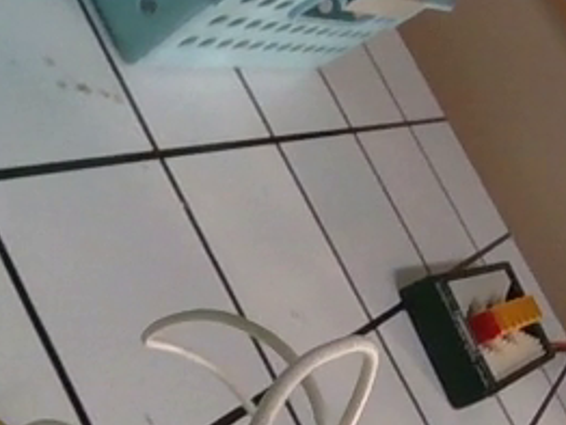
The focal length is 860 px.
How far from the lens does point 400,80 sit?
2.079 ft

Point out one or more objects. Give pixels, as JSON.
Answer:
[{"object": "white cable", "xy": [310, 391]}]

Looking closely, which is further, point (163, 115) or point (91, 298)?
point (163, 115)

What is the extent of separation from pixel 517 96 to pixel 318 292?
404 millimetres

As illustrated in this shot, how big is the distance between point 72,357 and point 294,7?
0.614 ft

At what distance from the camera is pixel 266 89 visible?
1.442 ft

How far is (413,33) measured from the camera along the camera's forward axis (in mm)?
754

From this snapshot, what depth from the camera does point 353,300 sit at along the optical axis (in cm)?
40.5

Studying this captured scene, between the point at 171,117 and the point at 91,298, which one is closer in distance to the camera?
the point at 91,298

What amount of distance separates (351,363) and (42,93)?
176mm

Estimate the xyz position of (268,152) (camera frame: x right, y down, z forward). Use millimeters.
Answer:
(-8, -28, 408)

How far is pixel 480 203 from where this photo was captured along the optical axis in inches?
25.37

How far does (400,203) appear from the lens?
1.688 feet

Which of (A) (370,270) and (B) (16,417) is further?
(A) (370,270)

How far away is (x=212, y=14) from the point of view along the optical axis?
0.325 m

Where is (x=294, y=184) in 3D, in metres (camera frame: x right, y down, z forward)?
(0.005, -0.013, 0.413)

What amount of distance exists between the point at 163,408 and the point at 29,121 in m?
0.104

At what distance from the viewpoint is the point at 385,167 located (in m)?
0.524
